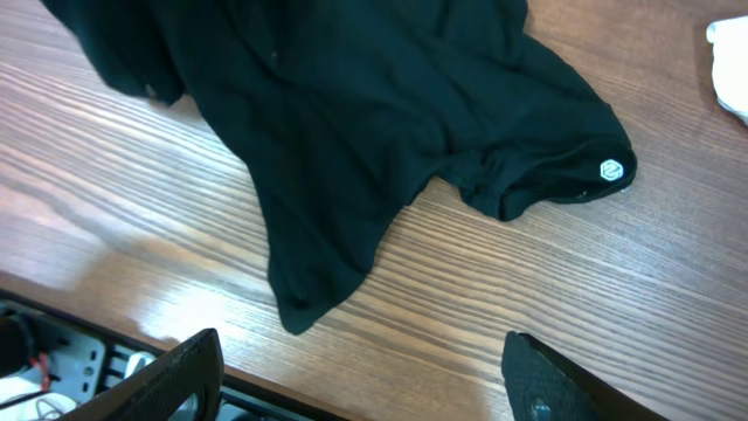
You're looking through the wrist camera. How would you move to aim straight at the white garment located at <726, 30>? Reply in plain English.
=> 29.3 cm right and 7.6 cm up to line up with the white garment located at <726, 30>.
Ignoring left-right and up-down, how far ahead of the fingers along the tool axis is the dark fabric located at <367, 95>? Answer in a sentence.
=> I'd say 26.0 cm.
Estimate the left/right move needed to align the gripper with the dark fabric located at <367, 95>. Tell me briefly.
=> Probably 0.4 cm left.
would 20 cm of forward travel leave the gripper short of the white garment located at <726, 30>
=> Yes.
